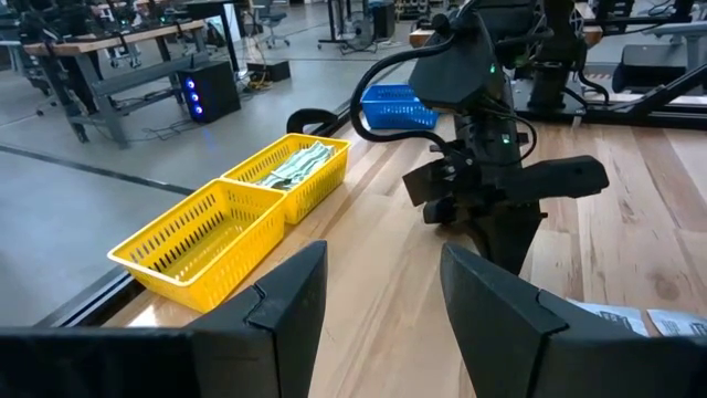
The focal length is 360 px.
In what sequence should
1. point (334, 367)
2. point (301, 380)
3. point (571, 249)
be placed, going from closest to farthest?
point (301, 380) < point (334, 367) < point (571, 249)

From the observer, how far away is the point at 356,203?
48.3 centimetres

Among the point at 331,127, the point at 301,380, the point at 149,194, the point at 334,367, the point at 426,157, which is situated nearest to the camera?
the point at 301,380

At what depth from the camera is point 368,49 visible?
517.0 cm

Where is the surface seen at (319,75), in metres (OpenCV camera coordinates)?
(-0.465, -1.640, 4.626)

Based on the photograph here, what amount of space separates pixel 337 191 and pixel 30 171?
3473 millimetres

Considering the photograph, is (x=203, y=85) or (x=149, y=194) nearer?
(x=149, y=194)

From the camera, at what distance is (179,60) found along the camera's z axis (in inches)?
132.35

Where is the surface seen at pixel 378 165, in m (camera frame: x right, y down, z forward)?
(0.036, -0.060, 0.574)

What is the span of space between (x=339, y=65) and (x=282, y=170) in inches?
190.54

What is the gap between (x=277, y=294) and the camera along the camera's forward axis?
0.234 ft

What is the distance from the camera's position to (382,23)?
198.82 inches

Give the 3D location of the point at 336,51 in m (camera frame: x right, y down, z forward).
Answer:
(-0.287, -2.240, 5.295)

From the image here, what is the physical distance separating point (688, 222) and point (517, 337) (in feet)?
1.541

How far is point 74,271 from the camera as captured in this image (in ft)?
5.708

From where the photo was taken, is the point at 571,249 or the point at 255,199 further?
the point at 255,199

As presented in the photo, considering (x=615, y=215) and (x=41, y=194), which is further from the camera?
(x=41, y=194)

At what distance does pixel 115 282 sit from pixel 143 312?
0.167 feet

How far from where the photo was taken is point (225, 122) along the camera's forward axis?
11.327 feet

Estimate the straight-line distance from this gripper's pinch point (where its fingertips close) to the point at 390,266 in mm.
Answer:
272

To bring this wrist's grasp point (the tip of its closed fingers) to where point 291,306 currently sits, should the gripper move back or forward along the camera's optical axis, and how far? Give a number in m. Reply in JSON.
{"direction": "back", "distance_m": 0.043}

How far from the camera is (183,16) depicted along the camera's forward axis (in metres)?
3.511

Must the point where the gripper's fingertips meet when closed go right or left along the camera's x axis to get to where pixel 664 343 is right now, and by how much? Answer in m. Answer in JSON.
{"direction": "right", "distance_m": 0.024}

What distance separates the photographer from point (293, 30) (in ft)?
19.285

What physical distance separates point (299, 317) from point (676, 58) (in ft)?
8.077

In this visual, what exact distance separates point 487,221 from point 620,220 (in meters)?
0.208

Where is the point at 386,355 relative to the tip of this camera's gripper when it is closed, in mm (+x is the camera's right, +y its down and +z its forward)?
(14, 104, 177)
